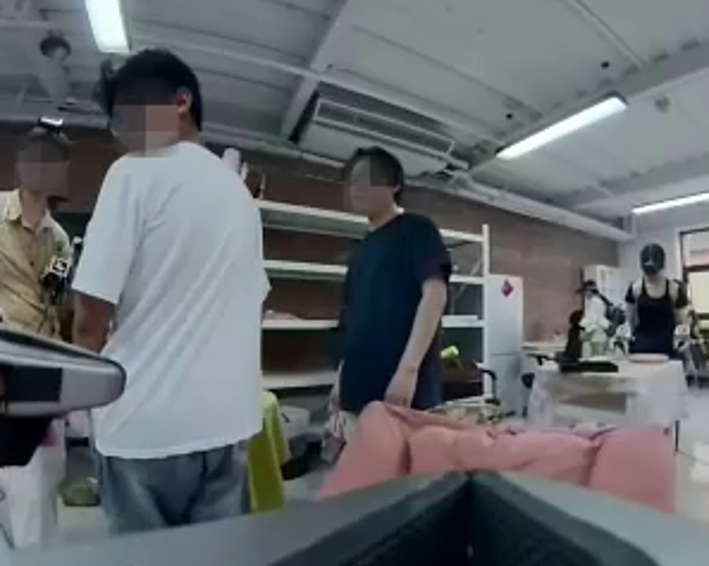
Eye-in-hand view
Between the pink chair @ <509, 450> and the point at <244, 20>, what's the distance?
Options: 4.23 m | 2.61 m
2.61 m
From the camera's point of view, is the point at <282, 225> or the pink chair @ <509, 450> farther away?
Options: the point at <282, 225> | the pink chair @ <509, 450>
the point at <282, 225>
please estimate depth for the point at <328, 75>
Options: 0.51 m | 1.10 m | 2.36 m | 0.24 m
2.36 m
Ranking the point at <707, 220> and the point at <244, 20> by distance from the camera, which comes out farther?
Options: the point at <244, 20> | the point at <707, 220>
the point at <707, 220>
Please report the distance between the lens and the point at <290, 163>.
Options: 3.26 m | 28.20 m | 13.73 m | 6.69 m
3.26 m
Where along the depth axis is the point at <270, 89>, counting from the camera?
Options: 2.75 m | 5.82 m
2.75 m
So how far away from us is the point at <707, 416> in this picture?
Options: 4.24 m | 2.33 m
2.33 m
